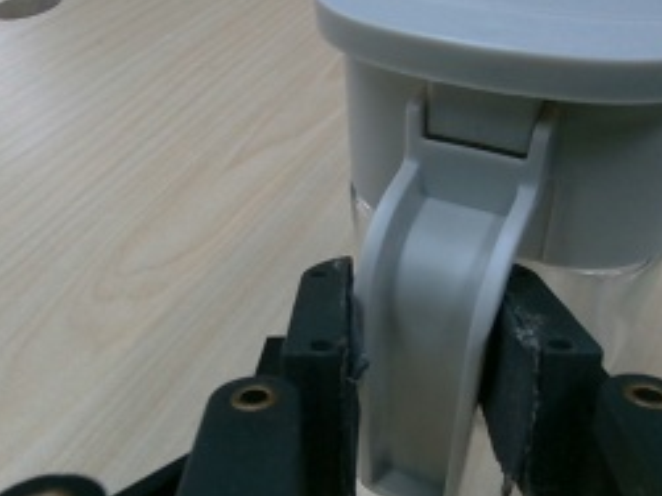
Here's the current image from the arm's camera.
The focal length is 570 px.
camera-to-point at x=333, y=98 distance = 11.9 inches.
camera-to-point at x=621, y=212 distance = 3.4 inches.
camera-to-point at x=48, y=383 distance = 7.3 inches.
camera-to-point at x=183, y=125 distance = 11.5 inches.
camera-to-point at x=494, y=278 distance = 3.2 inches.
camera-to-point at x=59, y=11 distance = 16.3 inches.
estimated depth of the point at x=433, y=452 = 3.8 inches.
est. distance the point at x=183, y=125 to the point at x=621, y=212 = 9.6 inches.
